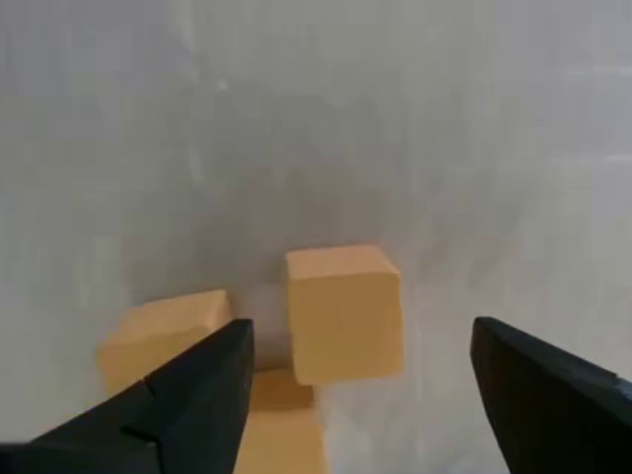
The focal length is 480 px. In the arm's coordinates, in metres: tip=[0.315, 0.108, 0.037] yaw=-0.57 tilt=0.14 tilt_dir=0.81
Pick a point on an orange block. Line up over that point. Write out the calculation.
Orange block: pixel (343, 279)
Spot straight below the gripper: (375, 341)
Offset right in the picture: about -0.007 m
Offset up in the picture: about 0.015 m
Picture right, in the arm's axes = (cos(yaw), sin(yaw)) = (cos(-0.57), sin(-0.57)) = (0.842, -0.540)
Picture up, in the arm's axes = (-sin(yaw), cos(yaw)) = (0.540, 0.842)
Move = offset right * picture right + offset up * picture up = -0.007 * (0.842, -0.540) + 0.015 * (0.540, 0.842) = (0.002, 0.016) m
New position = tip + move = (0.315, 0.108) + (0.002, 0.016) = (0.317, 0.124) m
Length of the move = sqrt(0.002^2 + 0.016^2) = 0.016 m
Lined up before moving (within 0.02 m)? 0.016 < 0.02, so yes
